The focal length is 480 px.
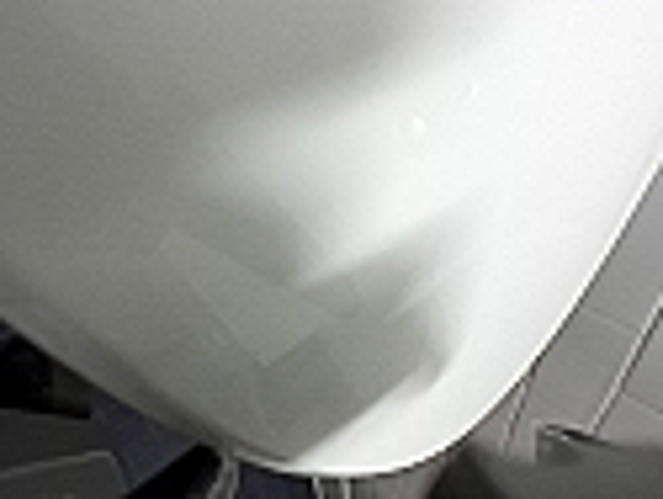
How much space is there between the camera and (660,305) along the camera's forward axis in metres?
0.398

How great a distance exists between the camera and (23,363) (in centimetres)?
48.9

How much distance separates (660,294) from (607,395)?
135 millimetres

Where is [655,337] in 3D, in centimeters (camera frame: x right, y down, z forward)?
(27.4, 7.5, 41.4)

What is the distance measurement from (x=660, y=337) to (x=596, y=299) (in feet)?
0.180

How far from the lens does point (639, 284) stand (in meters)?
0.403

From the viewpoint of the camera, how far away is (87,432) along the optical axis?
1.417 ft

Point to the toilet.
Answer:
[262, 172]

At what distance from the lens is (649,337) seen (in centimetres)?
41.8

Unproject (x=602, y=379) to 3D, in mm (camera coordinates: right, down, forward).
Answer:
(263, 127, 471)

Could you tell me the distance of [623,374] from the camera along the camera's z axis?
1.481 ft

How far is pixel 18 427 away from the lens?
0.374m

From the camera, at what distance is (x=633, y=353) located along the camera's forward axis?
0.434 metres
